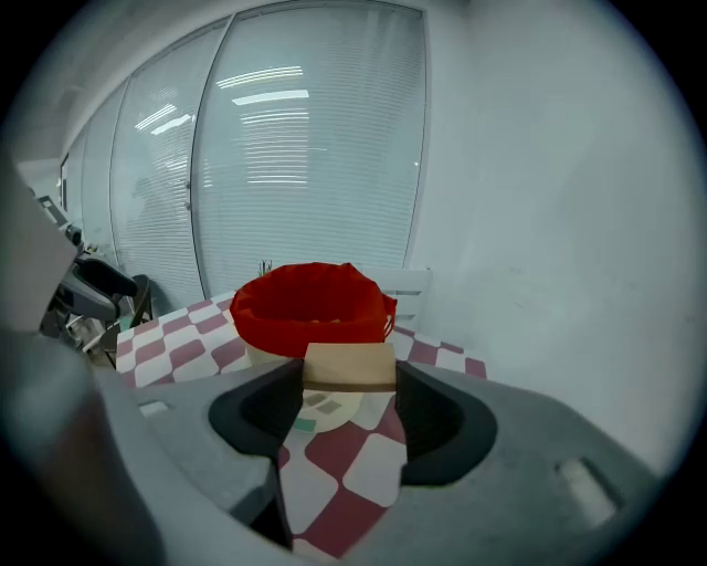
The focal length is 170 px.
Need depth of the tan block located at <347, 367> from the camera.
approx. 3.8 inches
Is the camera more than 10 inches away from pixel <340, 408>? Reply YES or NO.
NO
Is it the bucket located at <313, 304> or pixel <474, 312> that's farther from the camera?
pixel <474, 312>
How far from the camera would you say pixel <345, 142> is?
approx. 22.2 inches
In terms of distance to the camera, which is greater: pixel <215, 327> or pixel <339, 367>?
pixel <215, 327>
